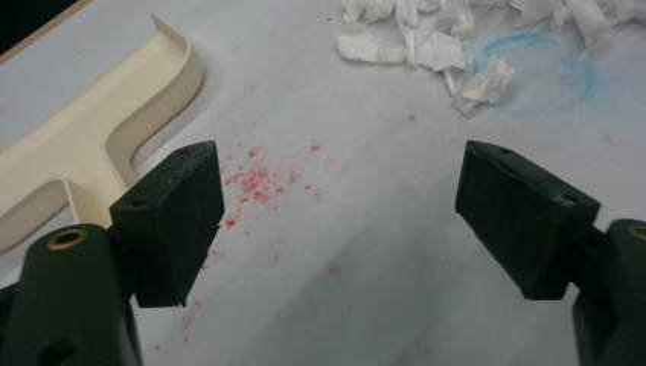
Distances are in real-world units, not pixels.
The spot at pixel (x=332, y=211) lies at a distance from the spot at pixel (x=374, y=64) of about 8.4 cm.
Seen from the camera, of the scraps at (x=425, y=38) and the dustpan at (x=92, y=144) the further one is the dustpan.
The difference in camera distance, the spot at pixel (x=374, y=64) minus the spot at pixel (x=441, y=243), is 5.4 cm.
